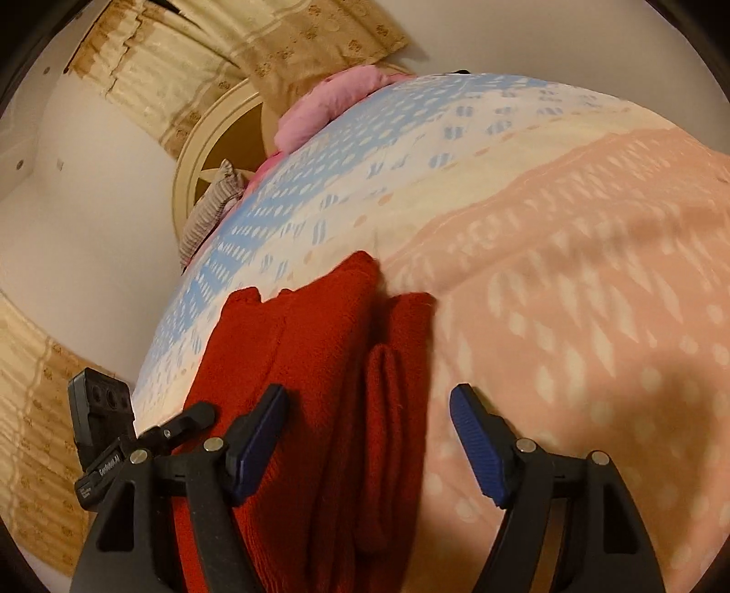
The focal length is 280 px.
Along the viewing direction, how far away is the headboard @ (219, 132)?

120 centimetres.

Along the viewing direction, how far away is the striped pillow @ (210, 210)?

129 centimetres.

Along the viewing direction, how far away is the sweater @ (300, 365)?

13 centimetres.

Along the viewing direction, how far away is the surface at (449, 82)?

43 centimetres.

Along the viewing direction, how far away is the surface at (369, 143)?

40 centimetres.

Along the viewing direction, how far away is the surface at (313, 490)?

9 centimetres.

